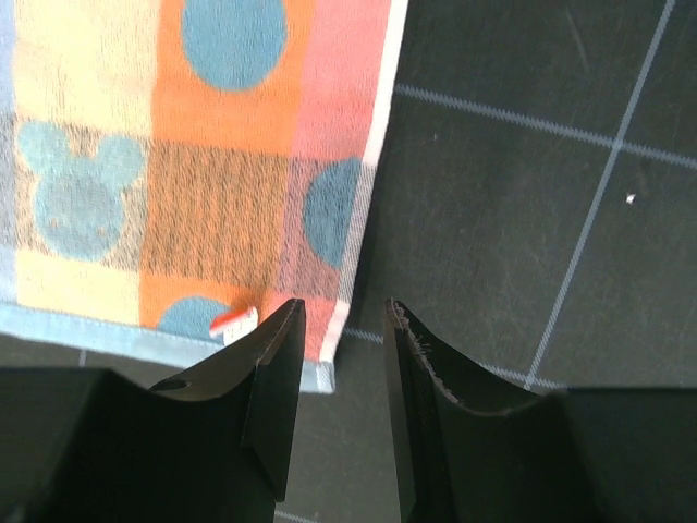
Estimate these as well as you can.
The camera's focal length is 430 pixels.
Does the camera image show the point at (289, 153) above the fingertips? Yes.
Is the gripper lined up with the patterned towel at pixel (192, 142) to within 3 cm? no
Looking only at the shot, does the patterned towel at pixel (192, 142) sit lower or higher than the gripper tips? Higher.
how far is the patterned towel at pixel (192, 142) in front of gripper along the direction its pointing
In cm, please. Roughly 7.1 cm.
